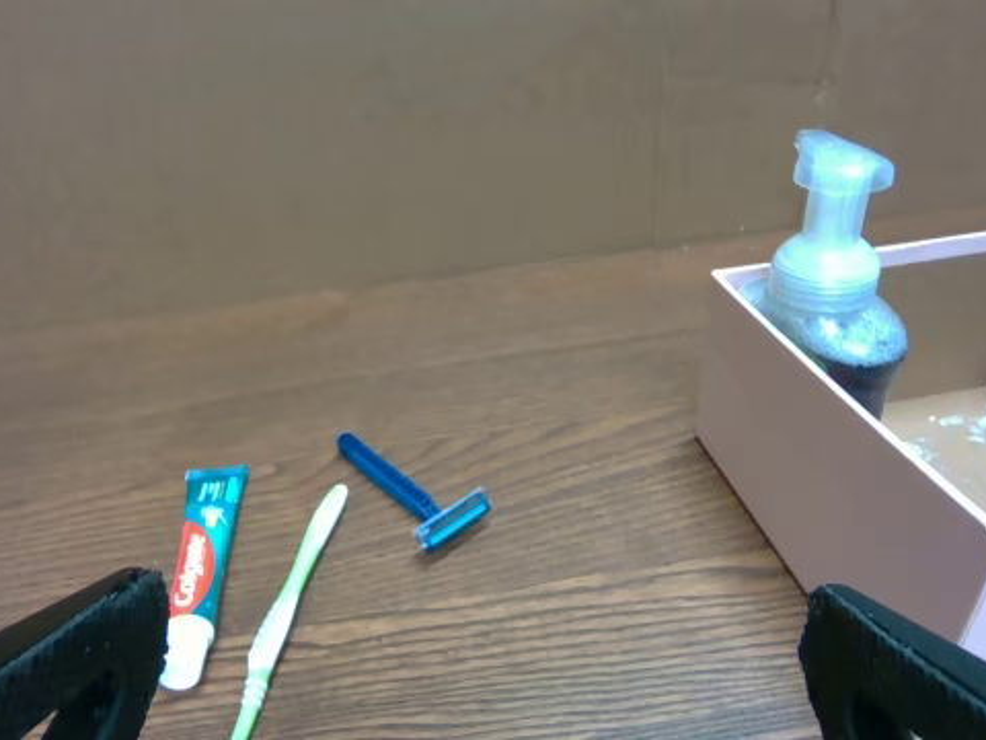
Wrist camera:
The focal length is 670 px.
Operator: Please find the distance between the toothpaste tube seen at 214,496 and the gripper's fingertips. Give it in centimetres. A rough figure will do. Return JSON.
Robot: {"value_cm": 30}
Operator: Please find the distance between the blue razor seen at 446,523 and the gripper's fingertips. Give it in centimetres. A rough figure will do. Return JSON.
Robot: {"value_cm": 23}
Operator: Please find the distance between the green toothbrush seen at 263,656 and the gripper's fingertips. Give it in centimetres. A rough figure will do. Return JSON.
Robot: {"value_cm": 22}
